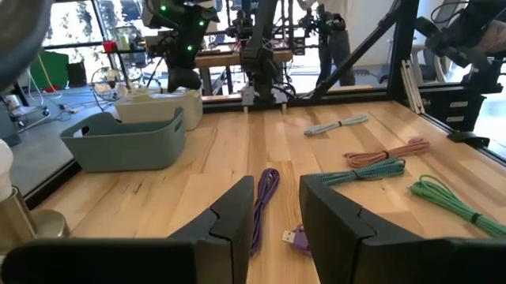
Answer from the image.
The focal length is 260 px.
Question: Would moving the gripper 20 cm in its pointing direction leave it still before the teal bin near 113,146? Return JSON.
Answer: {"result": true}

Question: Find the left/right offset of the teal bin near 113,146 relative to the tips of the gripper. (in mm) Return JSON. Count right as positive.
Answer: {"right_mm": -252}

